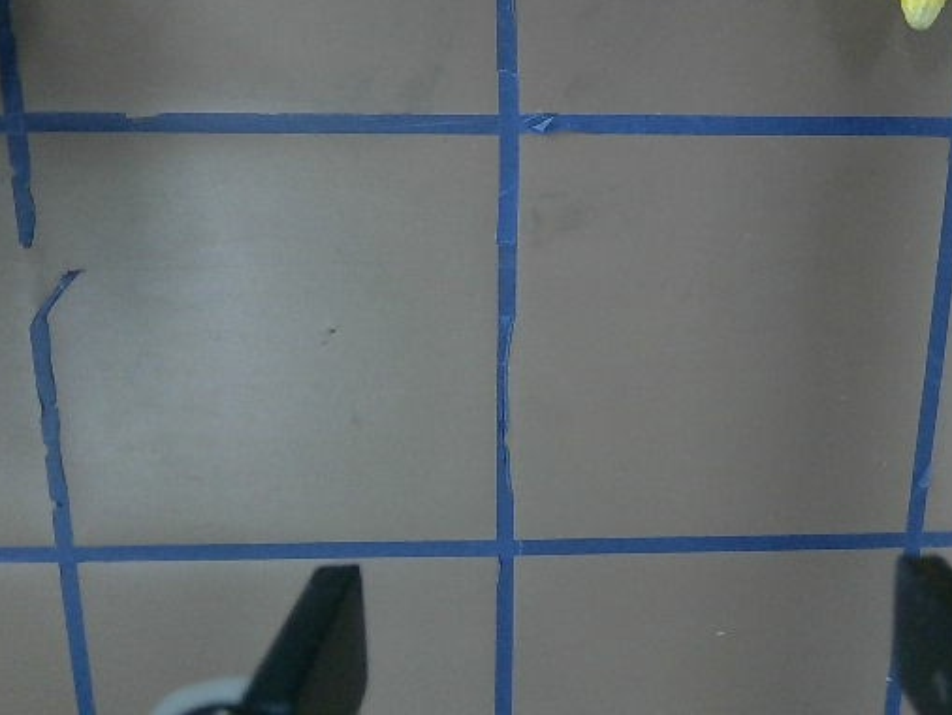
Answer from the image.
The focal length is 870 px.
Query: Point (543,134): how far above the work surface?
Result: 0.0 centimetres
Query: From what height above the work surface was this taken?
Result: 44.6 centimetres
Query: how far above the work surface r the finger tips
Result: 30.5 centimetres
